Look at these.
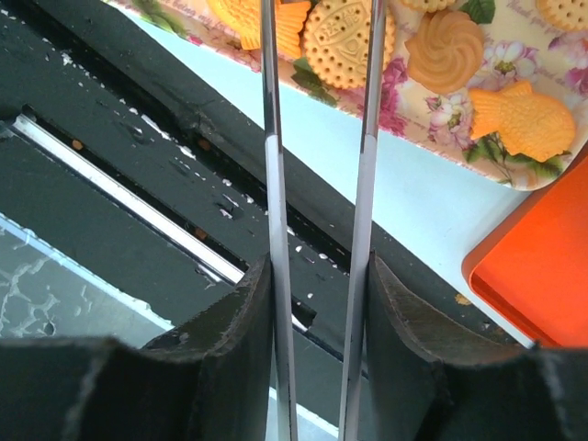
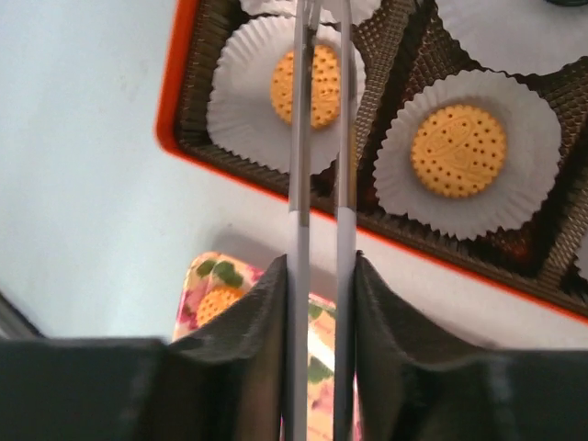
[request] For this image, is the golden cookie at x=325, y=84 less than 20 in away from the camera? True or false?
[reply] True
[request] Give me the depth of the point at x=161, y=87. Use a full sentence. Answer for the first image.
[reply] As far as I can tell, the point at x=161, y=87 is 9.7 in from the camera.
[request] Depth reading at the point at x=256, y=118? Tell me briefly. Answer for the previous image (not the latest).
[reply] The point at x=256, y=118 sits 9.5 in from the camera.
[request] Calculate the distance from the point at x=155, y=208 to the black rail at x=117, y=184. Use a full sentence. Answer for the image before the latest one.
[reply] In the real scene, the point at x=155, y=208 and the black rail at x=117, y=184 are separated by 1.1 in, point to point.
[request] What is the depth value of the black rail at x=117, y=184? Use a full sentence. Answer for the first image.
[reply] The scene depth at the black rail at x=117, y=184 is 10.4 in.
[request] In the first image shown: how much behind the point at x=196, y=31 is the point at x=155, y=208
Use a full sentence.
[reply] Relative to the point at x=196, y=31, the point at x=155, y=208 is further back by 2.3 in.
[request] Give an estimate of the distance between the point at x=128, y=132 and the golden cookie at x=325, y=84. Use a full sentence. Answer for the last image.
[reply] As the crow flies, the point at x=128, y=132 to the golden cookie at x=325, y=84 is 6.5 in.
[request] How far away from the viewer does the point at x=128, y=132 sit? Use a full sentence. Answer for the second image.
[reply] Measured from the camera, the point at x=128, y=132 is 12.1 in away.
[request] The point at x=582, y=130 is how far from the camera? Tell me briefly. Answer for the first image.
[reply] The depth of the point at x=582, y=130 is 8.3 in.
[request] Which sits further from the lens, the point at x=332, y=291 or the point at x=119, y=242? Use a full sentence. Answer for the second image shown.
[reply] Of the point at x=119, y=242 and the point at x=332, y=291, the more distant from the viewpoint is the point at x=119, y=242.
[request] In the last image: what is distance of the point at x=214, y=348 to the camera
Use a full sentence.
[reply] In camera coordinates, the point at x=214, y=348 has a depth of 2.8 in.
